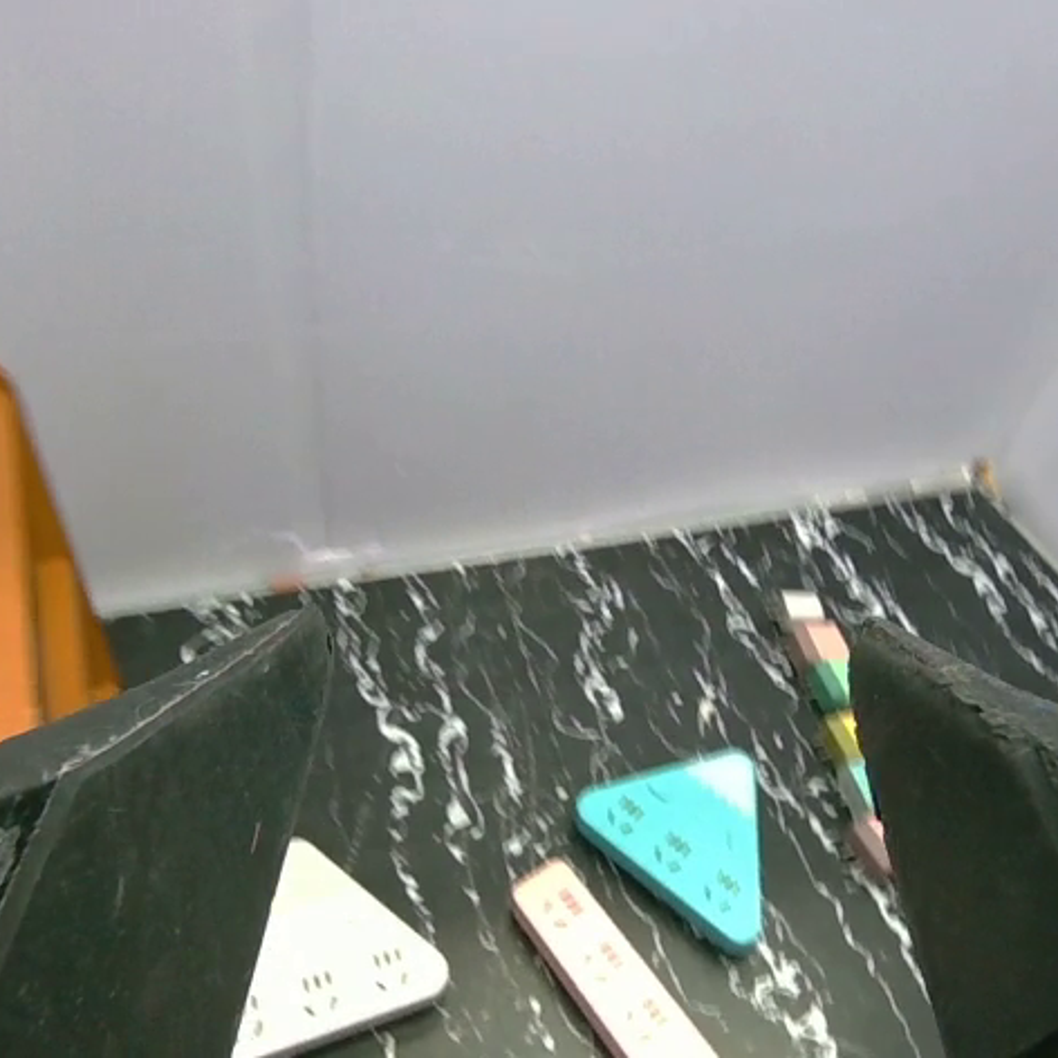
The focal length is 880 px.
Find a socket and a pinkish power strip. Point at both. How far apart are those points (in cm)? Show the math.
Socket: at (339, 969), depth: about 52.0 cm
Pinkish power strip: at (604, 973), depth: about 54.6 cm
Offset in the image plane: about 15.9 cm
Depth offset = 54.6 - 52.0 = 2.6 cm
Distance = sqrt(offset in the image plane^2 + depth offset^2) = sqrt(15.9^2 + 2.6^2) = 16.1 cm
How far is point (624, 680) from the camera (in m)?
0.756
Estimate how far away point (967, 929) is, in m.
0.104
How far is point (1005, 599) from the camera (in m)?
0.896
